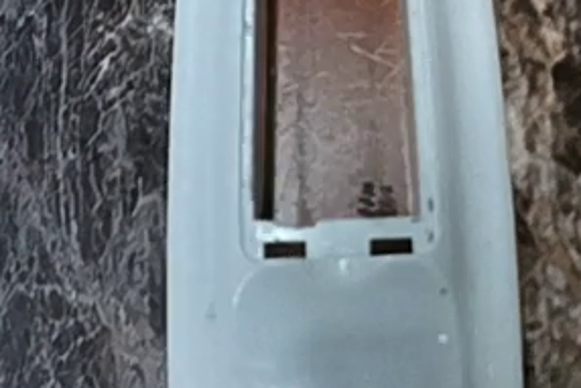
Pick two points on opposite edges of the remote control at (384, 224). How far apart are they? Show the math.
Real span: about 4.7 cm
Endpoints: (168, 228), (513, 223)
Span in pixels = sqrt((513 - 168)^2 + (228 - 223)^2) = 345 px
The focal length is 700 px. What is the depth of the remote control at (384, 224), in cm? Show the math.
Distance = focal length * real span / span in pixels = 700 * 4.7 / 345 = 9.5 cm
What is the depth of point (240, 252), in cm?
9.0
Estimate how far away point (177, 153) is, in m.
0.10
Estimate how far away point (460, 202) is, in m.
0.09
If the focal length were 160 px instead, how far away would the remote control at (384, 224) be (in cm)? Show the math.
Distance = focal length * real span / span in pixels = 160 * 4.7 / 345 = 2.2 cm
